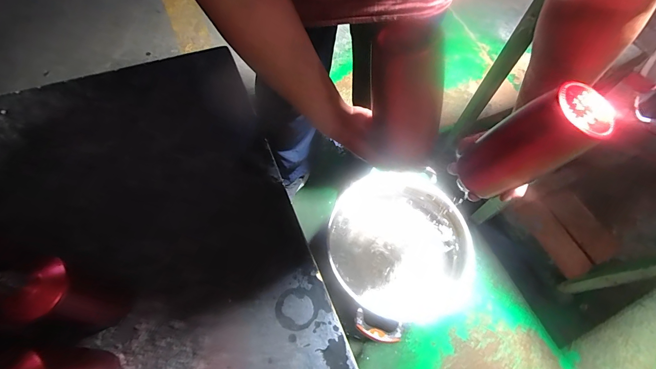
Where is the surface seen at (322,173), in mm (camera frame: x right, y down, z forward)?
(-18, -36, 1054)

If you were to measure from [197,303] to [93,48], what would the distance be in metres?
1.311

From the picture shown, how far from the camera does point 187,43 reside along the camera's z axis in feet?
4.205

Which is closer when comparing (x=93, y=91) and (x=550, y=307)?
(x=93, y=91)

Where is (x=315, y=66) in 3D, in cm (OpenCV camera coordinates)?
(-1.5, -14.6, 39.5)

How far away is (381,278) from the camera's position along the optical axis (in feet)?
2.432

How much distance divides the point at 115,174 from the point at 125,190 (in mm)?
47

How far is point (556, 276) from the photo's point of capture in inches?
34.28

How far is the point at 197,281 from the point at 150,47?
3.564 feet

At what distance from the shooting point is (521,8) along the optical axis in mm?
1500

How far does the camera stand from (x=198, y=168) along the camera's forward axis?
683mm

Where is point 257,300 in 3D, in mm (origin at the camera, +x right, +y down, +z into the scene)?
(-121, 201, 557)

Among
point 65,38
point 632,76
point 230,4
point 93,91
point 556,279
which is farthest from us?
point 65,38

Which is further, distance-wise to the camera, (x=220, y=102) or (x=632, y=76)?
(x=220, y=102)

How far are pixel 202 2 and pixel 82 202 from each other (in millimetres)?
518

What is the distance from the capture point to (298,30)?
0.362 meters

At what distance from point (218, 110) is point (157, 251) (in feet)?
1.095

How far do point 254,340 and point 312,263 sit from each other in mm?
157

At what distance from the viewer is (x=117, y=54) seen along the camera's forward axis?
1238 mm

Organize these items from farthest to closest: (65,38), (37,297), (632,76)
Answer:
(65,38) > (632,76) > (37,297)

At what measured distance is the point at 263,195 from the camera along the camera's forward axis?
638mm

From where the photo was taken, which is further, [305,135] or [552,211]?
[552,211]

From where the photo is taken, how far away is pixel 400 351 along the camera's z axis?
2.700ft
